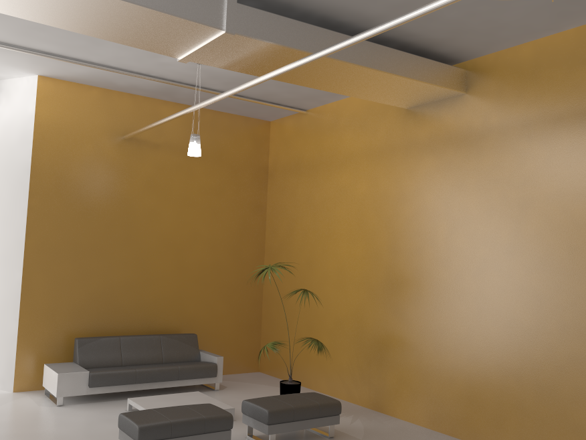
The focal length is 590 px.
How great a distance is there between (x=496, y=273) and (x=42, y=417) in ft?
18.2

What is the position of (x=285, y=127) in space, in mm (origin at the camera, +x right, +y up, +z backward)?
(-137, 1626, -10420)

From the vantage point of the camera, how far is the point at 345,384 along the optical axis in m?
8.65

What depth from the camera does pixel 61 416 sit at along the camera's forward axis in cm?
714

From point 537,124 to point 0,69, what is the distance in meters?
7.11

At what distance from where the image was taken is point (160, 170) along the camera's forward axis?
9.55m

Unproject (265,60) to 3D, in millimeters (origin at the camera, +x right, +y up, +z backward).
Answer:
(-281, 1647, -6107)

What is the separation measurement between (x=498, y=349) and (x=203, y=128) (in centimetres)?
590

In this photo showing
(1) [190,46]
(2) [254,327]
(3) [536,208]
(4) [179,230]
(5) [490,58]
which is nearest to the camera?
(1) [190,46]

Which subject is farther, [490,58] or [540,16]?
[490,58]

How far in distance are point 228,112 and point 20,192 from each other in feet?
11.9

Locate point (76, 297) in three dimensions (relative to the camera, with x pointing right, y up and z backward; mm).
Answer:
(-3196, -1145, -8722)

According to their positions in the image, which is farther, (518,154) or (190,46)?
(518,154)

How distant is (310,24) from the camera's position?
231 inches

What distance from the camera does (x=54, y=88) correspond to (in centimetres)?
862

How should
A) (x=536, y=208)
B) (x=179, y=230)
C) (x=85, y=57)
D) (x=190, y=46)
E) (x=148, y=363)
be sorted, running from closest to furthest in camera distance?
1. (x=190, y=46)
2. (x=536, y=208)
3. (x=85, y=57)
4. (x=148, y=363)
5. (x=179, y=230)

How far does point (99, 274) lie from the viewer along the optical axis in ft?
29.3

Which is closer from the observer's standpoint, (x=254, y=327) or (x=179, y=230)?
(x=179, y=230)

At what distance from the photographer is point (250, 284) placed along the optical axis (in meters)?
10.5

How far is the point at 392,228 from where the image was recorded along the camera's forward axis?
319 inches

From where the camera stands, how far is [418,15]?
4.23 metres

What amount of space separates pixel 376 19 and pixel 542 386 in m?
4.15

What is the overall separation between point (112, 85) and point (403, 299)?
529 centimetres
